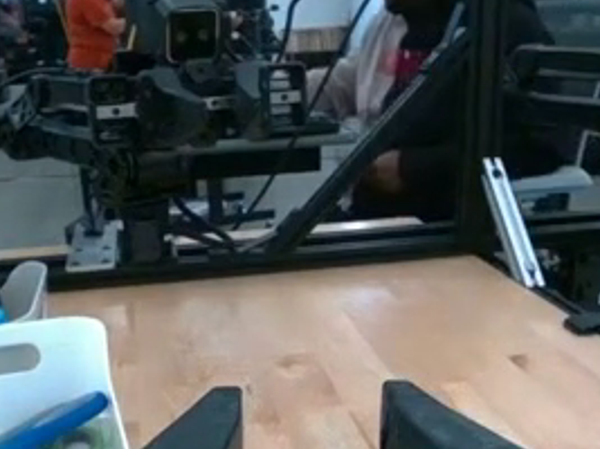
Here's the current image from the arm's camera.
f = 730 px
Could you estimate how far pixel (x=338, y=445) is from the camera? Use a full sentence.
Relative to the camera, pixel (x=338, y=445) sits at a depth of 44.5 cm.
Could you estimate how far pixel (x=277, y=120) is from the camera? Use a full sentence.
Relative to the camera, pixel (x=277, y=120) sits at a depth of 62.3 cm.
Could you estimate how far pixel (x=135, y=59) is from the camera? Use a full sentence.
Relative to the camera, pixel (x=135, y=59) sits at a depth of 66.4 cm.
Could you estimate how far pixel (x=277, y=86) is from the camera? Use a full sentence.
Relative to the camera, pixel (x=277, y=86) sits at a depth of 61.8 cm.
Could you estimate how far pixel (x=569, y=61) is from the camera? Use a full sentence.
Relative to the camera, pixel (x=569, y=61) sits at a depth of 80.8 cm.
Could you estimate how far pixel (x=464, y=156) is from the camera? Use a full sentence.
Relative to the camera, pixel (x=464, y=156) sits at a depth of 80.1 cm.
